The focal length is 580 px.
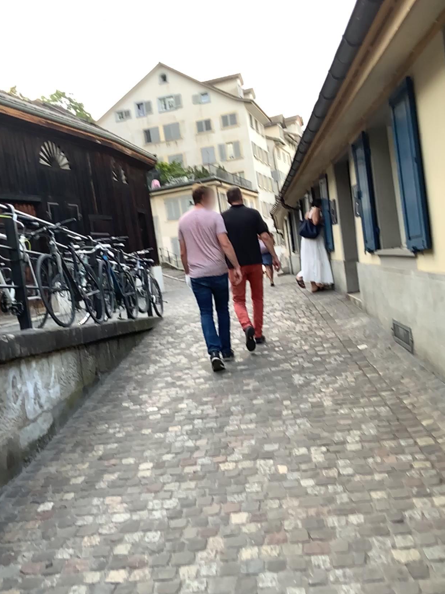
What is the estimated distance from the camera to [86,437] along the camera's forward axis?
4302mm

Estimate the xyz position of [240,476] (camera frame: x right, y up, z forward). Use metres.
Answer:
(0.10, -1.04, 3.36)

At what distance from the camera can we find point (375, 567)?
93.0 inches

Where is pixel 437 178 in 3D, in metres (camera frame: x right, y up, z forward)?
(1.44, 0.79, 3.86)

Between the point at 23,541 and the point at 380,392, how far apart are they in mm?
2726

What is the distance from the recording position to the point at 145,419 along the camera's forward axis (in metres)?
4.58

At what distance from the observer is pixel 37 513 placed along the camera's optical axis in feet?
10.5

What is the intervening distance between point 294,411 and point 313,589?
6.80 ft

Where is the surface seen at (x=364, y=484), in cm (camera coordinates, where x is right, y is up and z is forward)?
(75, -98, 306)

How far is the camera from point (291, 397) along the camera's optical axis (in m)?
4.65

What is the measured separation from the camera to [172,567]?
254cm

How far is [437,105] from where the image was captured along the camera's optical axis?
12.0 ft

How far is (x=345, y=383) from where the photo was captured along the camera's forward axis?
478cm

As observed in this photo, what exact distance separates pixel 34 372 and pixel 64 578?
1959 mm

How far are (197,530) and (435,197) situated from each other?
2.67 meters

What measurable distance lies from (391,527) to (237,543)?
701 millimetres

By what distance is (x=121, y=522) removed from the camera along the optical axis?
3.00m
